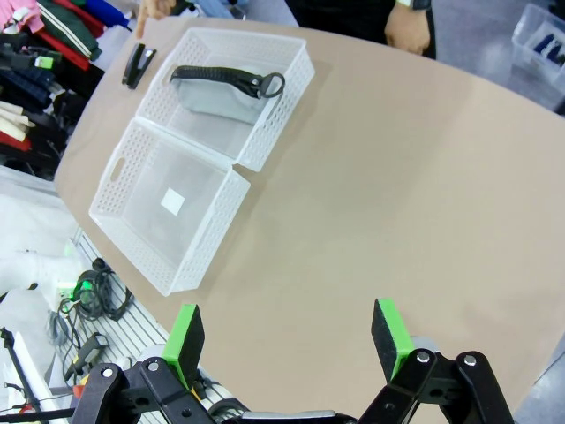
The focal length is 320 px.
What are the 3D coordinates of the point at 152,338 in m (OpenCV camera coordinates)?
(-0.318, 0.294, 0.701)

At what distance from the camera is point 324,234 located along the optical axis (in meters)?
0.43

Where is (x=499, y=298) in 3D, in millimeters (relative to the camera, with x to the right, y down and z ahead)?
(263, 97, 320)

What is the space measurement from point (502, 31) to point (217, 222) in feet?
5.59

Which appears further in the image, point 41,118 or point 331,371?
point 41,118

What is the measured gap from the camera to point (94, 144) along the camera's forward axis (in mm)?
746

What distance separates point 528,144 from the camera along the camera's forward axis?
331 millimetres

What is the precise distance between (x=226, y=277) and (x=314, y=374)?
0.646 ft

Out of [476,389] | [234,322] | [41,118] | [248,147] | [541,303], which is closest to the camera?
[476,389]

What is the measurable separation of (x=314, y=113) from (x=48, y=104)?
1789mm

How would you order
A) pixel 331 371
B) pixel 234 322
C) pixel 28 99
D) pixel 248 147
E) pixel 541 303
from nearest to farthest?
pixel 541 303 < pixel 331 371 < pixel 248 147 < pixel 234 322 < pixel 28 99

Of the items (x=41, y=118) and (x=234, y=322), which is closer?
(x=234, y=322)

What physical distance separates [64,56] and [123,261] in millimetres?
1527

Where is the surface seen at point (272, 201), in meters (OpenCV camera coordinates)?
(-0.016, -0.024, 0.477)

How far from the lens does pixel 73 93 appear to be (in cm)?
255.9

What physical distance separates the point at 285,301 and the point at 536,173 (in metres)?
0.39

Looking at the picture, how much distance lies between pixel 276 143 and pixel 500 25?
159.5cm

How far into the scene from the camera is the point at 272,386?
421 mm

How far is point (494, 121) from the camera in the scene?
14.00 inches

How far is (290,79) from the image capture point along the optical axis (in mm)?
439

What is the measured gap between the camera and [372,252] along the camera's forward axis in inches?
15.79

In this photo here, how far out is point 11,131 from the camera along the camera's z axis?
4.378 feet

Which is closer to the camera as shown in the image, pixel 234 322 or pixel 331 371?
pixel 331 371
